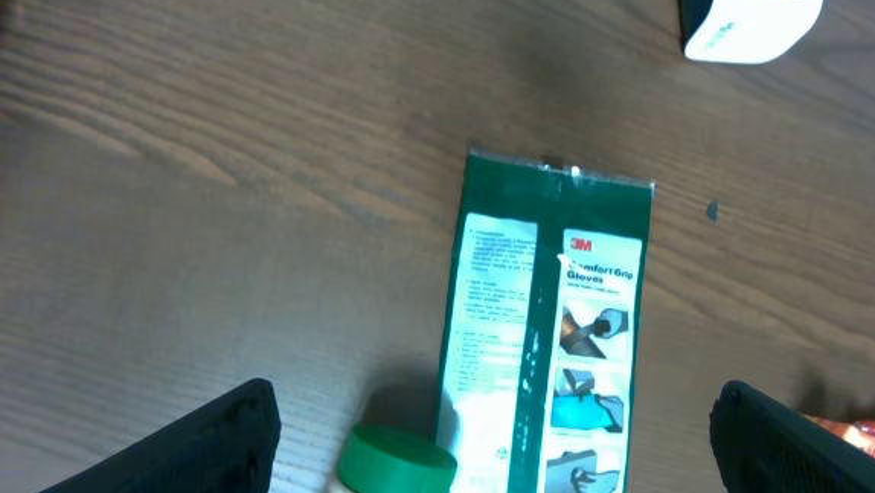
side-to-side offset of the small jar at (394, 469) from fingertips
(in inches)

left by 2.0 inches

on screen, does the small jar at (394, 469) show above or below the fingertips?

below

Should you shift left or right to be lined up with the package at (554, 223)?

right

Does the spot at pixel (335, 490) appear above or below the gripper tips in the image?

below

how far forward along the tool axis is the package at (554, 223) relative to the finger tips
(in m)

0.248 metres

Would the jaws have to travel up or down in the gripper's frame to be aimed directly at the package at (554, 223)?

down

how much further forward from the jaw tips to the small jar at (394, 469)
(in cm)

10.4 centimetres

